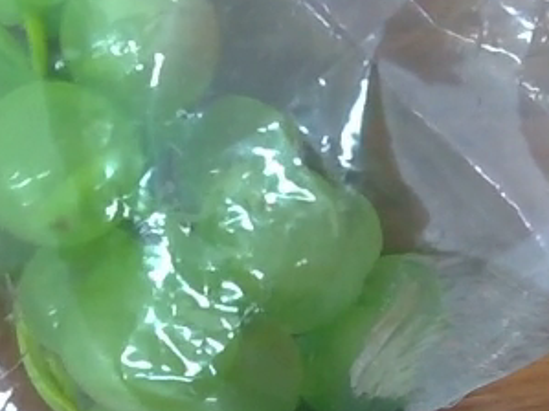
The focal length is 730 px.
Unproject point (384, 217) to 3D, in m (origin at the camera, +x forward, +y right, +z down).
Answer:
(0.124, 0.019, 0.002)

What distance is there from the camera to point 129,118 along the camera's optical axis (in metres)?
0.105

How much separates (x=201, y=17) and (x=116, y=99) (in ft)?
0.056

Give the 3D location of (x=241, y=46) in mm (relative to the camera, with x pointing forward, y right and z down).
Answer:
(113, -5, -23)

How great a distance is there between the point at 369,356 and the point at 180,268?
0.105ft

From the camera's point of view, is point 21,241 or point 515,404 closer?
point 21,241

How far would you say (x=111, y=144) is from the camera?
10.3 cm

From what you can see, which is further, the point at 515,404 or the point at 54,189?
the point at 515,404

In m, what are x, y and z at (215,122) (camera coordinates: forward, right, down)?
(0.110, -0.008, -0.012)

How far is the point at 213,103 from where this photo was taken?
0.112m

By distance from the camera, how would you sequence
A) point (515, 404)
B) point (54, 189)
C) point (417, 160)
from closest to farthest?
point (54, 189) < point (417, 160) < point (515, 404)

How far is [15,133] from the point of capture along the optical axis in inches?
4.00

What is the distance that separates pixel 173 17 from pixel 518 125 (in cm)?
5.5

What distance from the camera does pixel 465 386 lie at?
14.5 cm

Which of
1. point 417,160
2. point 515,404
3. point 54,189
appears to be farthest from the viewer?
point 515,404

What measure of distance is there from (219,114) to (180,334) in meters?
0.033

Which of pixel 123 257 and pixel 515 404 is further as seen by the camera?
pixel 515 404

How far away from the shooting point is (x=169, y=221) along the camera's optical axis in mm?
101

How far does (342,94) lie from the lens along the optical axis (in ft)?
0.379

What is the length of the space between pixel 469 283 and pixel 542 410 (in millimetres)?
44

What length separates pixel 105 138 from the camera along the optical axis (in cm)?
10.2

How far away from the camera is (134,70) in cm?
10.5

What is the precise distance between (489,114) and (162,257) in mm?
56
